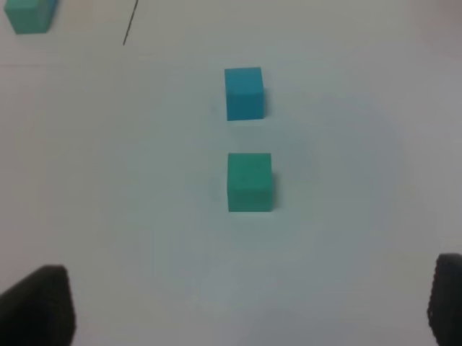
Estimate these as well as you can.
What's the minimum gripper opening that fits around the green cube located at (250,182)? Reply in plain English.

The green cube located at (250,182) is roughly 4.0 cm across.

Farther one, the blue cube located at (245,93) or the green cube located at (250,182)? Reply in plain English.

Ranking the blue cube located at (245,93) and the green cube located at (250,182) by depth, the farther comes out as the blue cube.

